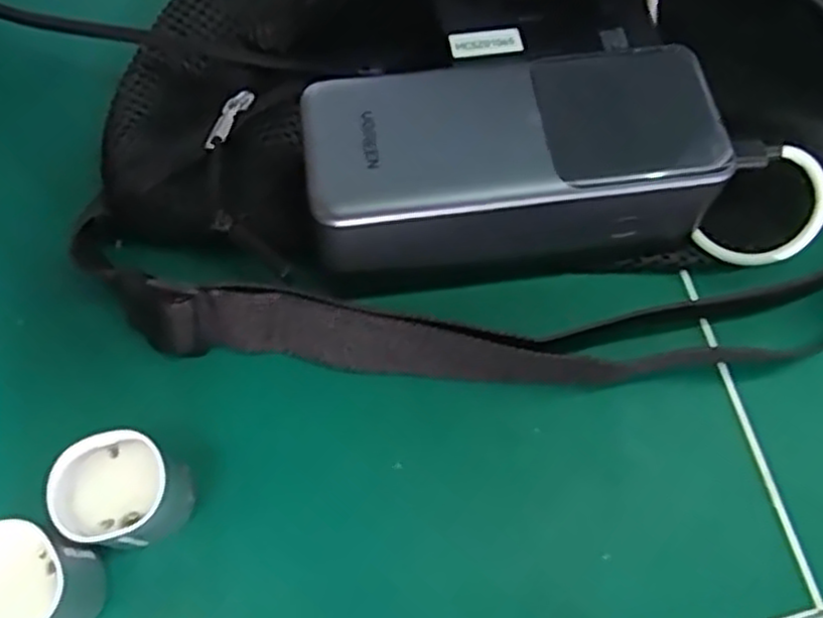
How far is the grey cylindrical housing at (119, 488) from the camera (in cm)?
22.1
